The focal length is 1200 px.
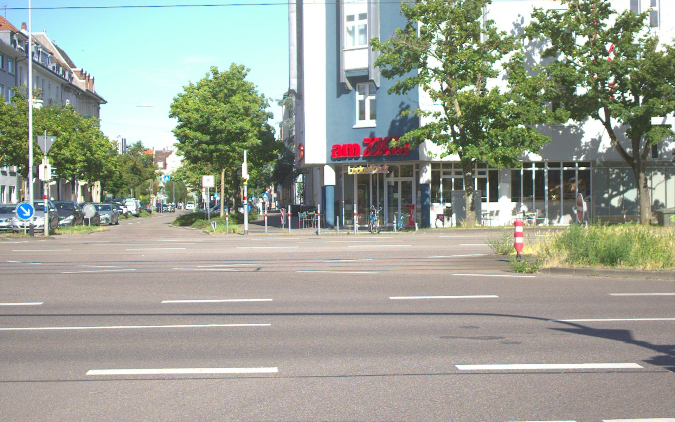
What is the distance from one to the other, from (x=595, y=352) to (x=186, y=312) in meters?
5.68

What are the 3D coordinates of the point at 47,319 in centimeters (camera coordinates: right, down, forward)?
(-332, 129, 1394)

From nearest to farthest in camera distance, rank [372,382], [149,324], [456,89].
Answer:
1. [372,382]
2. [149,324]
3. [456,89]

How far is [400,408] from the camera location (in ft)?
27.0

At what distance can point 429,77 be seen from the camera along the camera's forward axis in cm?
4526

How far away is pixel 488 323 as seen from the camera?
13172 millimetres

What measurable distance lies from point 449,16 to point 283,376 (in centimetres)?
3565

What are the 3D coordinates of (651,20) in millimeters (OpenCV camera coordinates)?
(12547, -7330, 47779)

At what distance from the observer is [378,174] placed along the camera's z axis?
6060cm

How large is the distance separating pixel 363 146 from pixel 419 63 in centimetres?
981

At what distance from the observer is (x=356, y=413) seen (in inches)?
317

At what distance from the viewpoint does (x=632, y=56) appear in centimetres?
5114

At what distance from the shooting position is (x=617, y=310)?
14554mm

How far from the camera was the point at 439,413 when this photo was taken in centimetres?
804

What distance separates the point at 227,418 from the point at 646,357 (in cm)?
434

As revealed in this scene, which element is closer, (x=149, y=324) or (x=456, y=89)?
(x=149, y=324)

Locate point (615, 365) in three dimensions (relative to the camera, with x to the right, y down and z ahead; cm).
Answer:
(237, 133, 1019)

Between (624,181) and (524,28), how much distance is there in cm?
844

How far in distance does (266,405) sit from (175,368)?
1.91m

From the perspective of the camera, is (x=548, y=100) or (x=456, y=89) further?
(x=548, y=100)

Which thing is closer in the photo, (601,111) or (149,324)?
(149,324)

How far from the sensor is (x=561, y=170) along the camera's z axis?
57250 millimetres

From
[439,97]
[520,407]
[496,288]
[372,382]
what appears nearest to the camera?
[520,407]
